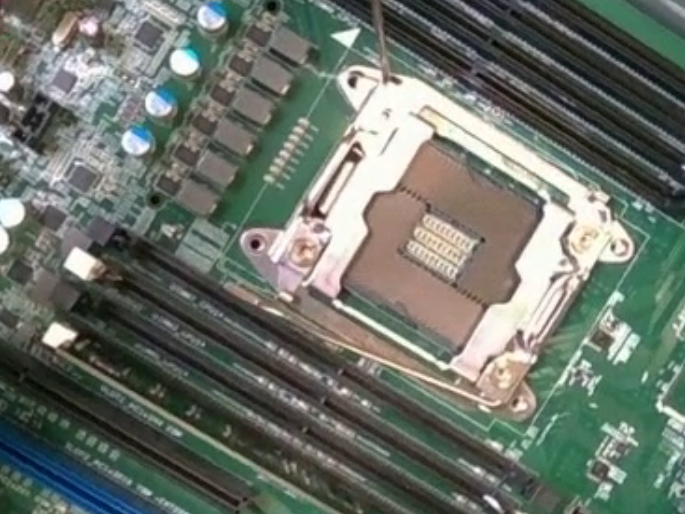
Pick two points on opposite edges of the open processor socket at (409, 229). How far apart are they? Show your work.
Physical size ≈ 8.4 cm
Opposite edges: (320, 174), (557, 322)
Size in pixels = sqrt((557 - 320)^2 + (322 - 174)^2) = 279 px
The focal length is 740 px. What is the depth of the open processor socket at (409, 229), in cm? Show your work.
Distance = focal length * physical size / size in pixels = 740 * 8.4 / 279 = 22.3 cm
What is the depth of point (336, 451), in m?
0.217
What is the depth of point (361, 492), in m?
0.220
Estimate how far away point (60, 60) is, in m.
0.216
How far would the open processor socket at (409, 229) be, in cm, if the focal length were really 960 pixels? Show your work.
Distance = focal length * physical size / size in pixels = 960 * 8.4 / 279 = 28.9 cm
